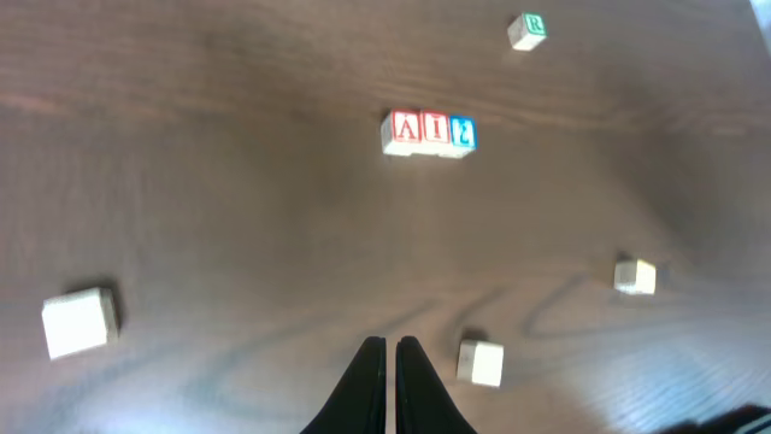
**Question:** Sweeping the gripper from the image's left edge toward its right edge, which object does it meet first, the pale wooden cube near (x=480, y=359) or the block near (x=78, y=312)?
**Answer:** The block

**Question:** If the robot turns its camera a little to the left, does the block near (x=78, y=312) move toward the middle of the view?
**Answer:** Yes

